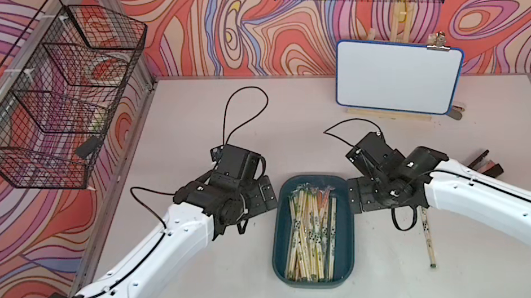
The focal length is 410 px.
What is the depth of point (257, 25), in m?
1.13
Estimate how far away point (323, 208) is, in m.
0.94
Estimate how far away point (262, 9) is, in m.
1.10
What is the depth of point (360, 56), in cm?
96.9
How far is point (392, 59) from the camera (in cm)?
97.2
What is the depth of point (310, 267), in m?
0.84
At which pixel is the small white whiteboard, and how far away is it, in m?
(406, 76), 0.999 m
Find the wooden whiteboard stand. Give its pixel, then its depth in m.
(400, 23), 0.936 m
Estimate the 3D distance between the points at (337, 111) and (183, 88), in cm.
47.6
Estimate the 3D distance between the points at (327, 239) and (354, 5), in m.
0.60
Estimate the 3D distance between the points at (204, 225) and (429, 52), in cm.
64.1
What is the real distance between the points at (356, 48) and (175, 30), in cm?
51.9
